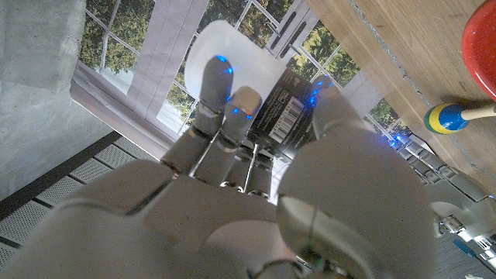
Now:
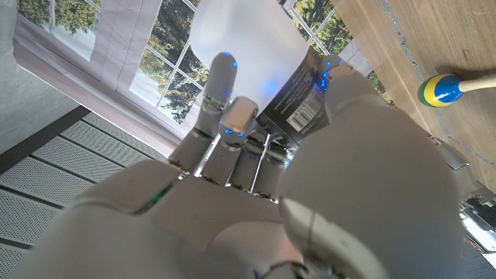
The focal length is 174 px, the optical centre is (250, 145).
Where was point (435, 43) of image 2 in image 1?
[433, 76]
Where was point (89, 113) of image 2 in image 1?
[120, 137]
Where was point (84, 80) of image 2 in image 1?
[120, 110]
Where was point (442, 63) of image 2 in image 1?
[444, 93]
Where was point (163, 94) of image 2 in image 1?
[185, 122]
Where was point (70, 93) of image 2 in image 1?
[107, 120]
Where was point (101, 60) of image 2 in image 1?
[136, 94]
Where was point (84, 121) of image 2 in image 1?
[114, 144]
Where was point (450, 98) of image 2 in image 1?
[456, 126]
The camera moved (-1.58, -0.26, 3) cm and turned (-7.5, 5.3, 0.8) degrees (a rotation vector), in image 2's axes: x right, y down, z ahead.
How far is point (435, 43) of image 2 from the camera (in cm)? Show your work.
Match in image 1: (433, 76)
Lens distortion: small, but non-square pixels can throw off triangulation
Estimated depth ≈ 30.7 cm
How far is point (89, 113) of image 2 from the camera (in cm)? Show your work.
Match in image 1: (120, 137)
Lens distortion: small
Without the rotation = (120, 137) rotated by (7.5, -5.3, -0.8) degrees = (90, 114)
Parallax in x = 90 - 89 = 1 px, too small to triangulate
Estimated depth ≈ 137.3 cm
